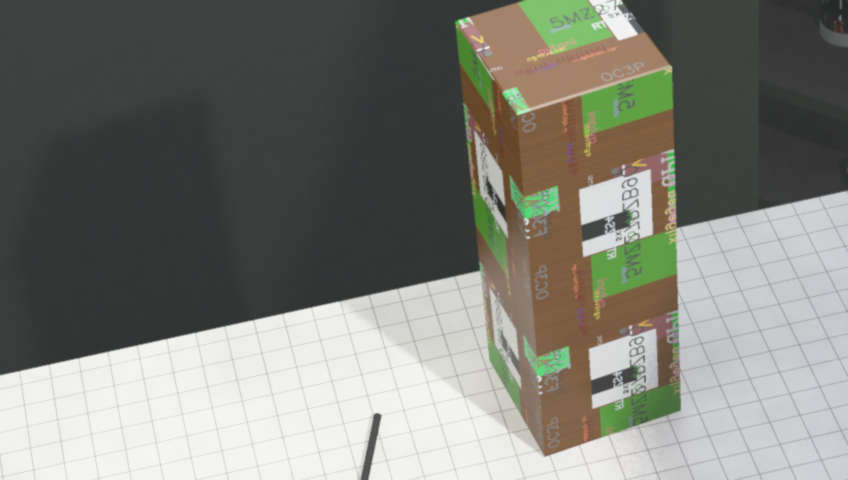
Depth comparison of the spot at pixel x=296, y=98 and the spot at pixel x=655, y=263: the farther is the spot at pixel x=296, y=98.
The camera is separated from the box near x=574, y=214 by 1036 millimetres.
The z-distance from the camera to the spot at pixel x=602, y=333 is 1087 millimetres.
The vector from the spot at pixel x=469, y=244 to the box near x=574, y=214 has a length of 618 millimetres.
Between the spot at pixel x=469, y=244 and the spot at pixel x=592, y=390, the one more in the foreground is the spot at pixel x=592, y=390.
The spot at pixel x=562, y=197 has a depth from the camera of 1027 millimetres.
In this image, the depth of the spot at pixel x=425, y=235 is roughly 1639 millimetres.
